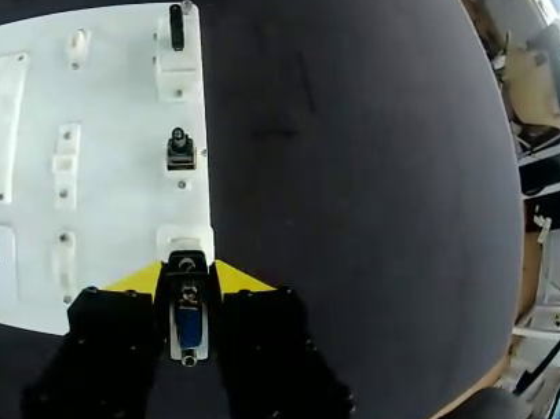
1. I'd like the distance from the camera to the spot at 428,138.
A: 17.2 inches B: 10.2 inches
B
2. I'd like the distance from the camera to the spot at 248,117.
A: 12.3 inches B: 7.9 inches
B
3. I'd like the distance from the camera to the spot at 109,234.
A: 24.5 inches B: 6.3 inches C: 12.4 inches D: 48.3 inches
B
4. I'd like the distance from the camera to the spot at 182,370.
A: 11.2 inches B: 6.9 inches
B
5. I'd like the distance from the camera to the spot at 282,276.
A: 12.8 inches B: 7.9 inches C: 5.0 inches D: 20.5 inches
B
